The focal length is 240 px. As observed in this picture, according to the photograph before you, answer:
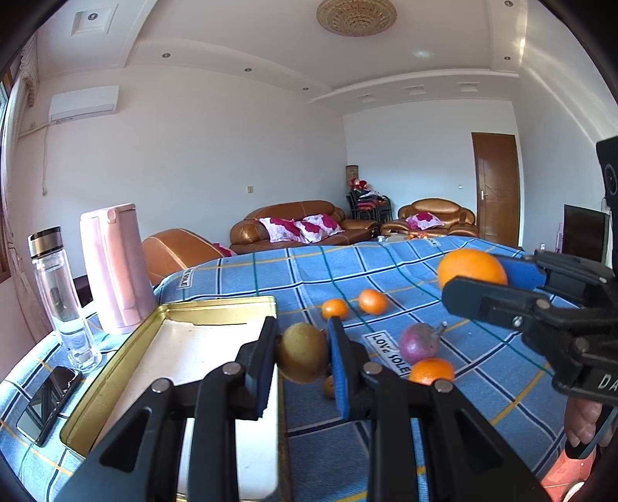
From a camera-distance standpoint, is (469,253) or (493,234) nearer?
(469,253)

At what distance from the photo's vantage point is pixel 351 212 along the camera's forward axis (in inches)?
170.65

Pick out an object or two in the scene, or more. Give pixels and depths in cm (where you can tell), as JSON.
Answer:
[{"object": "pink kettle", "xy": [116, 270], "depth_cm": 27.2}, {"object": "blue checked cloth", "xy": [386, 267], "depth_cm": 50.0}, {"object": "phone", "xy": [50, 402]}, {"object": "purple fruit", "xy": [418, 343], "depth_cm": 21.7}, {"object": "glass bottle", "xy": [64, 301]}, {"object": "brownish-green kiwi", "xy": [303, 357], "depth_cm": 9.4}]

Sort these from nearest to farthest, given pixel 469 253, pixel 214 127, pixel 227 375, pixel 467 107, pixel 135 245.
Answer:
pixel 227 375, pixel 469 253, pixel 135 245, pixel 214 127, pixel 467 107

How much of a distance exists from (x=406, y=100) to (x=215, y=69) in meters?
3.365

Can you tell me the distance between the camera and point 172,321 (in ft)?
1.098

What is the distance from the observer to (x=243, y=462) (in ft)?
0.434

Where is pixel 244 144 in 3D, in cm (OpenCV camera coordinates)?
(-75.9, -156.4, 274.7)

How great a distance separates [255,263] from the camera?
1.656 feet

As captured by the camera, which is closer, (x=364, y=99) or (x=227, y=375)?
(x=227, y=375)

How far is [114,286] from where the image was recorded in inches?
12.04

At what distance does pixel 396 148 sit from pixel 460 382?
461.0 cm

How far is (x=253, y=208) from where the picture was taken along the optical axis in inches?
118.54

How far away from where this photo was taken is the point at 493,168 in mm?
2824

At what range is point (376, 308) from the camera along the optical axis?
344 millimetres

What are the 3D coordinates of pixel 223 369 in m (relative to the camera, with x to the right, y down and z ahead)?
(-0.028, 0.038, 0.075)

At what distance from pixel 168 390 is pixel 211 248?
53.20 inches

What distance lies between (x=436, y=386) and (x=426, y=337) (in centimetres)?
18.1
